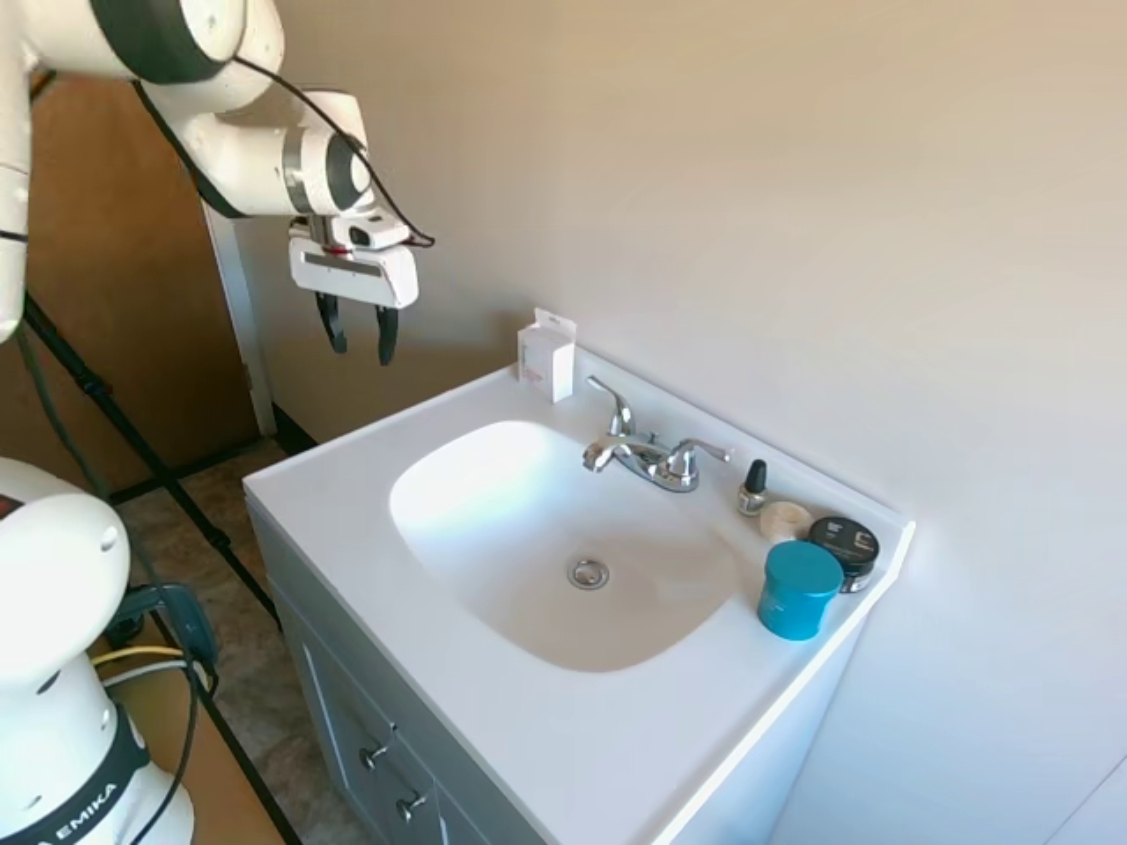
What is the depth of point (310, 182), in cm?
74.4
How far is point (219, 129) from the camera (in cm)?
72.0
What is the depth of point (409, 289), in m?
0.893
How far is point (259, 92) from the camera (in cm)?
57.5
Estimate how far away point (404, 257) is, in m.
0.880
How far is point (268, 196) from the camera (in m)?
0.754
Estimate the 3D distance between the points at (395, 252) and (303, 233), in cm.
16.3
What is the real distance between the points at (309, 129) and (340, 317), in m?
0.293
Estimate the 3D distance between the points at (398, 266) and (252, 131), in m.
0.215
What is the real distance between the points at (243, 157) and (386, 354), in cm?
30.6
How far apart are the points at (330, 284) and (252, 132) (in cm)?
22.7
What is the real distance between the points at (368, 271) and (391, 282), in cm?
4.5
